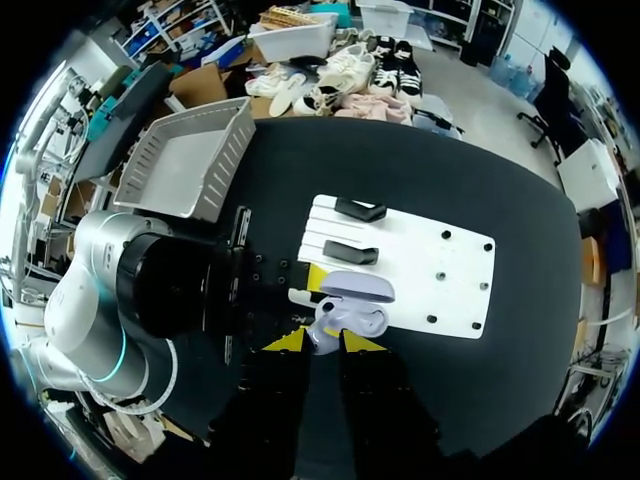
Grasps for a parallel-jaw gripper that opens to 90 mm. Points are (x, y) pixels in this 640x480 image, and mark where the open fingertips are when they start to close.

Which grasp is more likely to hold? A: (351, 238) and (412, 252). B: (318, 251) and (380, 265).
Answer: B

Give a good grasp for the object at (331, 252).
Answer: [[346, 271], [353, 240]]

